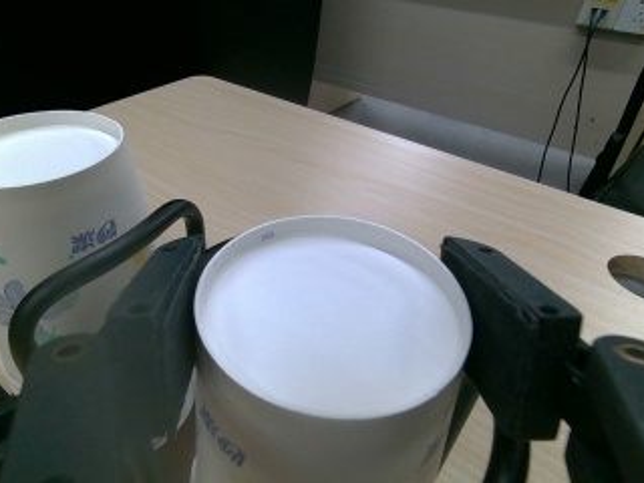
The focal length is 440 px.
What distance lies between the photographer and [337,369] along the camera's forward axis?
2.87 inches

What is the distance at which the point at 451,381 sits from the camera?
74mm

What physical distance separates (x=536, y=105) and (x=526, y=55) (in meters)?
0.148

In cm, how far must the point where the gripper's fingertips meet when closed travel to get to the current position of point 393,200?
27.5

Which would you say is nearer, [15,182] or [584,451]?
[584,451]

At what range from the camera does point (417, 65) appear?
147.5 centimetres

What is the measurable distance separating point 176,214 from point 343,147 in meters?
0.334

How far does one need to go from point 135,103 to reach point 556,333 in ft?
1.775

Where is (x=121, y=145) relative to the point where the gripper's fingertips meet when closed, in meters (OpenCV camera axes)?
(-0.059, -0.035, 0.015)

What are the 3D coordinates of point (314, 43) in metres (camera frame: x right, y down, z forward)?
(-0.024, -0.611, 1.347)

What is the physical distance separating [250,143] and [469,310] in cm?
38.6

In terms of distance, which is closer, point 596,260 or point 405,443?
point 405,443

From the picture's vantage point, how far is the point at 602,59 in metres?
1.202

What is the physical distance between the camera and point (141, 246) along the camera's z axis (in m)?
0.118

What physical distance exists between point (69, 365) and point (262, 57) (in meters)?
1.252

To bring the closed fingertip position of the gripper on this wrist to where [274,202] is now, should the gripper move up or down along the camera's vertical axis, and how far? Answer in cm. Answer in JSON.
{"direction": "up", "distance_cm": 3.9}

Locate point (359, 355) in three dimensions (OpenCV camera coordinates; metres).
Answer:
(0.006, 0.019, 0.076)

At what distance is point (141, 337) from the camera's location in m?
0.065

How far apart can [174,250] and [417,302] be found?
0.165 ft

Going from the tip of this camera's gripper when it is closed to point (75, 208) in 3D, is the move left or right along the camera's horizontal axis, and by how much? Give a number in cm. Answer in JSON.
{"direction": "left", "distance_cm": 6.7}

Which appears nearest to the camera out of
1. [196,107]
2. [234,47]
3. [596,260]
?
[596,260]

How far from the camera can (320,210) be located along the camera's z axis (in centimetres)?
35.8

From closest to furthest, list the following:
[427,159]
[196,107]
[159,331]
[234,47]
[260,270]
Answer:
[159,331], [260,270], [427,159], [196,107], [234,47]

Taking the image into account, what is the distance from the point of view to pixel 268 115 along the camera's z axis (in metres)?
0.500

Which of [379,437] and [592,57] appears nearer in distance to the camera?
[379,437]

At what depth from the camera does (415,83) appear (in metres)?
1.513

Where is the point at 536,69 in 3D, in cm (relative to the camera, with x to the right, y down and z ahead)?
(60.4, -48.9, 129.2)
